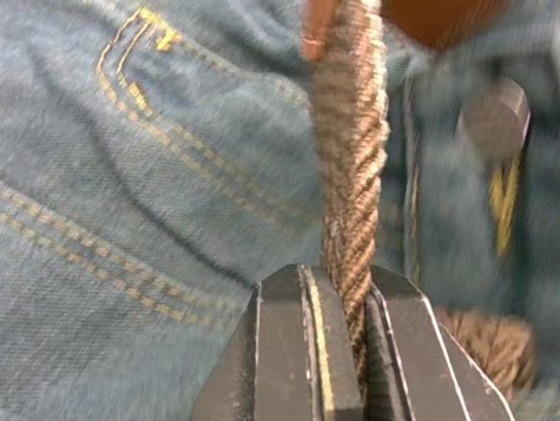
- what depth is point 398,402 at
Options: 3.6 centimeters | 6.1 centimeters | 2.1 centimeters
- 6.1 centimeters
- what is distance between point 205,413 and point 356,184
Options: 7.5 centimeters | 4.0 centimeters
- 4.0 centimeters
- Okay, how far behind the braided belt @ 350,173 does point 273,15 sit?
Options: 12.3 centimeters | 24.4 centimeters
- 12.3 centimeters
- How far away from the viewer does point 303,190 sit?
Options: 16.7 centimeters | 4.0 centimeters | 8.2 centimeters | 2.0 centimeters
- 16.7 centimeters
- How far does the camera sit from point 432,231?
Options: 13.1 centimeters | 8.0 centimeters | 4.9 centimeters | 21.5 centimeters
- 13.1 centimeters
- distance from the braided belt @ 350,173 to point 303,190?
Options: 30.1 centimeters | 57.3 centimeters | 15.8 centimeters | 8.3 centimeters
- 8.3 centimeters
